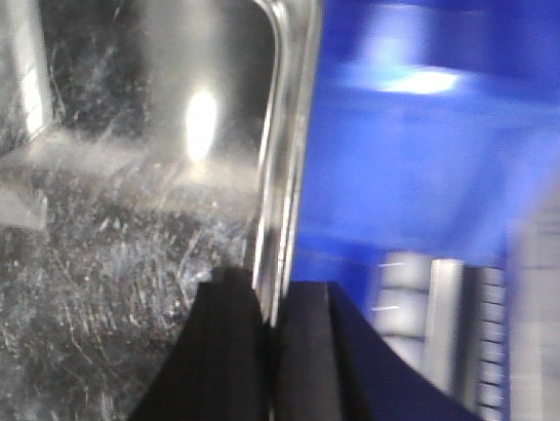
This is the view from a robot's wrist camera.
Find the distance between the spot at pixel (350, 39) and the camera.

57.3 centimeters.

Is it the spot at pixel (316, 1) or the spot at pixel (176, 358) that's closer to the camera?

The spot at pixel (176, 358).

Let me check the distance from the spot at pixel (176, 358) to the spot at pixel (543, 400).

30.9 centimeters.

Give the depth of the spot at pixel (68, 368) relative to the camera.

17.5 centimeters.

What depth would a depth sensor at the camera report for the spot at pixel (460, 165)?

30.6 centimeters.

